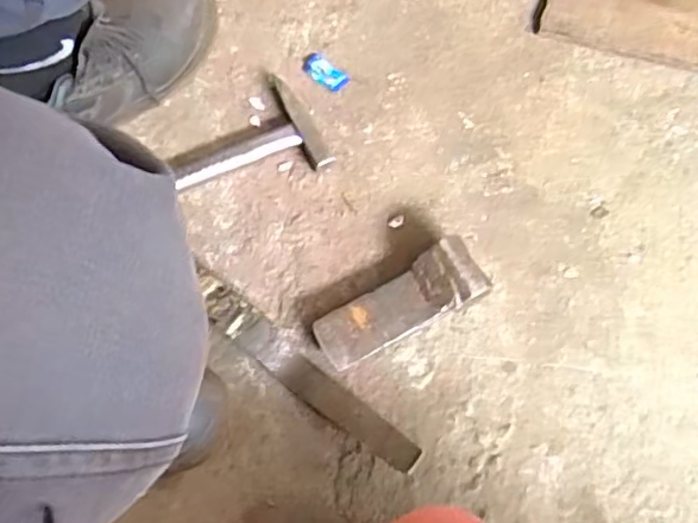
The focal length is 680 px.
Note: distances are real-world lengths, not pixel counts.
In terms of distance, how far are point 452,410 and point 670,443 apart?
186mm

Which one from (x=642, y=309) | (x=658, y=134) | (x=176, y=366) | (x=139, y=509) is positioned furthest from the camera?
(x=658, y=134)

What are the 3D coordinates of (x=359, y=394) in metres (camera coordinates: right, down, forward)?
(0.009, 0.116, 0.600)

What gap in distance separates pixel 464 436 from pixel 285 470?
155 mm

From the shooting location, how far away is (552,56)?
0.726 m

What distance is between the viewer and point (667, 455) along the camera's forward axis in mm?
580

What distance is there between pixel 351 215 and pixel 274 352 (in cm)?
15.9

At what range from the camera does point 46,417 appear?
5.96 inches

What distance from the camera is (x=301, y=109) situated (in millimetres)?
689

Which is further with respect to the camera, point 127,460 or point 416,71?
point 416,71

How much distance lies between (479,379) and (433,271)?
104 millimetres

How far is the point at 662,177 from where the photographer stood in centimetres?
67.6

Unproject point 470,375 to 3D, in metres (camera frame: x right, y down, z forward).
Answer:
(0.108, 0.101, 0.608)

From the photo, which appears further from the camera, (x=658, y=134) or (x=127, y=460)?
(x=658, y=134)

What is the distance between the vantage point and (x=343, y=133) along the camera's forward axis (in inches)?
27.56

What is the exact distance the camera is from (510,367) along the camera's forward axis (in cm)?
61.0

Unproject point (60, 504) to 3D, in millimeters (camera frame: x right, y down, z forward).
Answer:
(-68, 57, 160)

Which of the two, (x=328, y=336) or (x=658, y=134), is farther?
(x=658, y=134)

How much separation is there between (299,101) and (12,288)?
1.879ft

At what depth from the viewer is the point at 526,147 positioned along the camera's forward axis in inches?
27.07

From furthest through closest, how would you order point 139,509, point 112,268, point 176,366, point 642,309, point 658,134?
point 658,134 → point 642,309 → point 139,509 → point 176,366 → point 112,268

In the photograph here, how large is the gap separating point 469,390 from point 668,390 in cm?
17.5

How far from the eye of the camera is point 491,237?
65.5 cm
